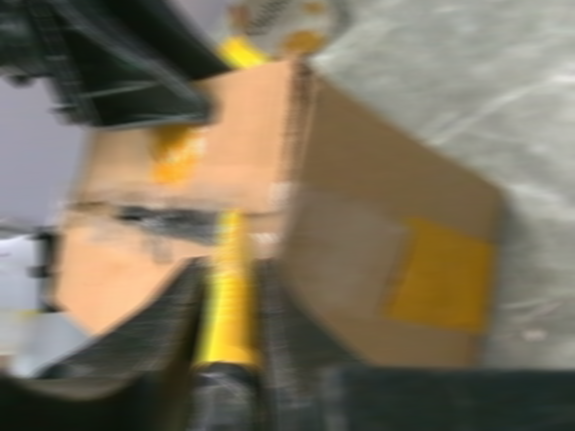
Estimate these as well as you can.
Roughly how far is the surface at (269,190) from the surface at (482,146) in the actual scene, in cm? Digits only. 19.4
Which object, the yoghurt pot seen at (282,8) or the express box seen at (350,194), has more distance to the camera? yoghurt pot
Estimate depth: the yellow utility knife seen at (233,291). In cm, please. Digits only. 11.7
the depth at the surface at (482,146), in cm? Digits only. 36.6
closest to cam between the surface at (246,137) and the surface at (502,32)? surface at (246,137)
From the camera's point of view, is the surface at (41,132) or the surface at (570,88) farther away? surface at (41,132)
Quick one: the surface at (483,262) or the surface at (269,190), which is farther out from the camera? surface at (483,262)
